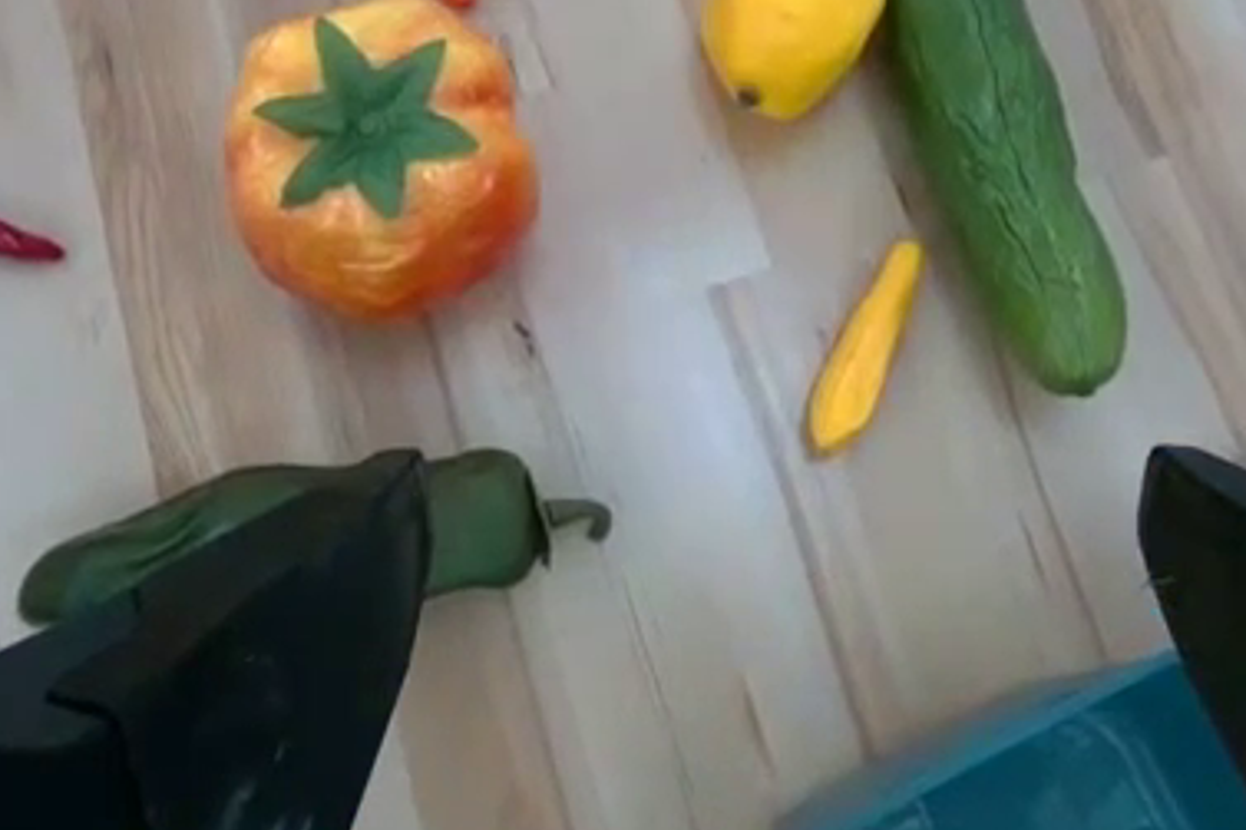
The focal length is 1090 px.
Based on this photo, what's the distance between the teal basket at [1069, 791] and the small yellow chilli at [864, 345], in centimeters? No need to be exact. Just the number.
13
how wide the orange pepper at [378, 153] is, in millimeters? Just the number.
66
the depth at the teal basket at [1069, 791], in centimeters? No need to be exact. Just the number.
28
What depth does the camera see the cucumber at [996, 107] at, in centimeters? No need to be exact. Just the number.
29
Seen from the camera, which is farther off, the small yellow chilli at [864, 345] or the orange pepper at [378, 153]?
small yellow chilli
